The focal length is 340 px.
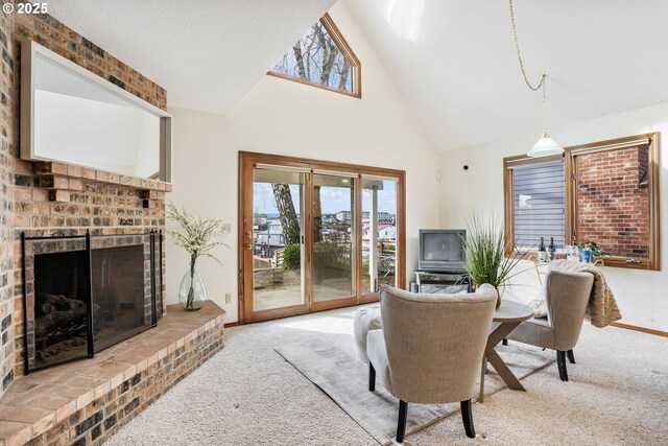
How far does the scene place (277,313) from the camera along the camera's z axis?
13.8ft

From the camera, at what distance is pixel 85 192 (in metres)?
2.26

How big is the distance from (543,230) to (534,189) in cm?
57

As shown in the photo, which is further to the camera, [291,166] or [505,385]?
[291,166]

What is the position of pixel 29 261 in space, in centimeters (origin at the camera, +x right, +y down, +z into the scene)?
(-170, 22, 192)

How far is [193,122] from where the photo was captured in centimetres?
370

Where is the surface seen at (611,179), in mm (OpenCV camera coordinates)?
(3192, -505, 3943)

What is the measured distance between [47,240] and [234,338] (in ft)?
6.29

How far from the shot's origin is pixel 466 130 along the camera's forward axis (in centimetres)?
522

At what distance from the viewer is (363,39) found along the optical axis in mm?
5027

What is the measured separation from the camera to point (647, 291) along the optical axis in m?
3.64

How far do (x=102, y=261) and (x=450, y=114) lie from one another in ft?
15.5

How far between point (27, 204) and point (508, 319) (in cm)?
291

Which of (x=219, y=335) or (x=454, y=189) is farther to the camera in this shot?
(x=454, y=189)

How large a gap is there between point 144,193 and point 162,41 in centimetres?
119

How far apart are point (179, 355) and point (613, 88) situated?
16.1 feet

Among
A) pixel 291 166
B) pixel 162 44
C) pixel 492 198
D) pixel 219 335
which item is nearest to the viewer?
pixel 162 44

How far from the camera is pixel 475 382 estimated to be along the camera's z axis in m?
1.84

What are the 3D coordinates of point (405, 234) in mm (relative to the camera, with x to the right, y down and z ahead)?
(1127, 181, 5398)

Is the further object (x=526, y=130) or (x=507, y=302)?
(x=526, y=130)

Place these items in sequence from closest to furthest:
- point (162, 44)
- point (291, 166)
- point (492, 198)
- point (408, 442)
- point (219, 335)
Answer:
1. point (408, 442)
2. point (162, 44)
3. point (219, 335)
4. point (291, 166)
5. point (492, 198)

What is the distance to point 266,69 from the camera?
2879 millimetres

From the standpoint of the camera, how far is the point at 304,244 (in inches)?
175
